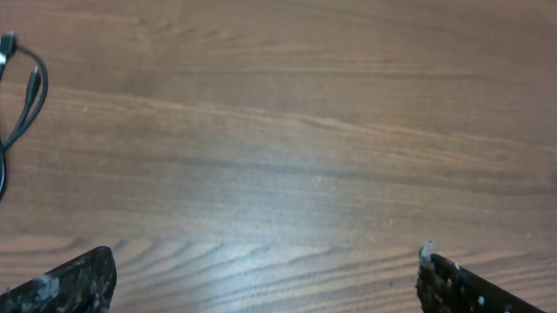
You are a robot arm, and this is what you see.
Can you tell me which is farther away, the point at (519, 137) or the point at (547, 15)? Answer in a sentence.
Between the point at (519, 137) and the point at (547, 15), the more distant from the lens is the point at (547, 15).
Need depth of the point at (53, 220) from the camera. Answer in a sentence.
The point at (53, 220) has a depth from the camera of 0.283 metres.
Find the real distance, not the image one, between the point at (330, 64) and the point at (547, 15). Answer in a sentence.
From the point at (330, 64) to the point at (547, 15) it is 0.544 metres.
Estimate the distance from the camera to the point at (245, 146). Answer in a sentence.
Along the camera's viewing axis, the point at (245, 146) is 0.362 metres out.
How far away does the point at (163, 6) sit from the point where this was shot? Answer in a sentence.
The z-distance from the camera to the point at (163, 6) is 0.420 metres.
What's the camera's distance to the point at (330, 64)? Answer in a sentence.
In this image, the depth of the point at (330, 64) is roughly 0.447 metres.
